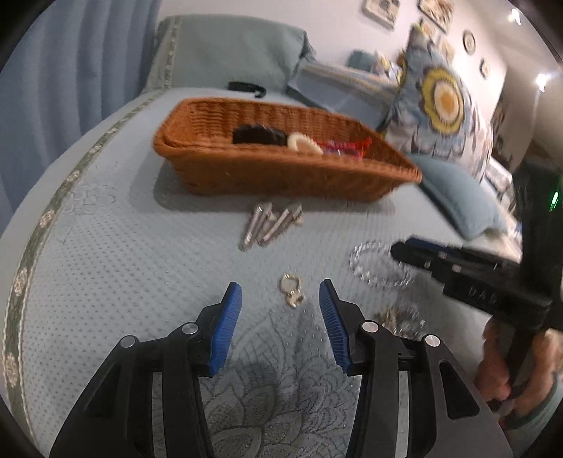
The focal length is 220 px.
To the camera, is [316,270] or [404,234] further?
[404,234]

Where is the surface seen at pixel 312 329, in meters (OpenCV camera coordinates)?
(0.020, 0.062, 0.129)

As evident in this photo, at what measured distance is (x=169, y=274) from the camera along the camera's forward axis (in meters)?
0.133

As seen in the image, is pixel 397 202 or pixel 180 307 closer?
pixel 180 307

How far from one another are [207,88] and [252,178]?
958 mm

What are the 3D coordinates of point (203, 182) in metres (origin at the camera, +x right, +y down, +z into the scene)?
(-0.069, -0.045, 0.181)

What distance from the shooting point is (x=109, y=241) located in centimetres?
13.7

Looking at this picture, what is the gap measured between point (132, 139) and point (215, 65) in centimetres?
85.8

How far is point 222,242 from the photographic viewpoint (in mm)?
164

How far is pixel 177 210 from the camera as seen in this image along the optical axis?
0.178 m

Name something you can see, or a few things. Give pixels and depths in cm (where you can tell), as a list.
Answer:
- small gold clasp (291, 290): 14.7 cm
- brown wicker basket (246, 169): 17.2 cm
- floral cushion (443, 101): 33.7 cm
- clear bead bracelet (380, 267)

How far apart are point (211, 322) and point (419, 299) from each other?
0.583 feet

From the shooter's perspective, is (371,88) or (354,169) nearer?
(354,169)

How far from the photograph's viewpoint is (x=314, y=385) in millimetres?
103

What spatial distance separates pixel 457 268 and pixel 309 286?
0.341ft

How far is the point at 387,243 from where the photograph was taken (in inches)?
8.18

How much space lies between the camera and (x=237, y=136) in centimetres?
20.8

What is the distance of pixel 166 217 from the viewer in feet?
0.556
